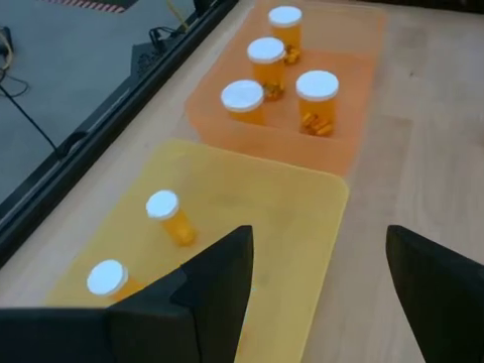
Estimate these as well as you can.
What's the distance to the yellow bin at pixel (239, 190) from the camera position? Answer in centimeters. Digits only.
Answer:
34.4
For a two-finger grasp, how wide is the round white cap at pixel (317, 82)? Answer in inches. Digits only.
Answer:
1.7
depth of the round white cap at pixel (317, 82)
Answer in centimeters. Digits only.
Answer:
34.8
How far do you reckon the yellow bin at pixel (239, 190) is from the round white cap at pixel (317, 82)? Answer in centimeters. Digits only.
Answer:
14.1
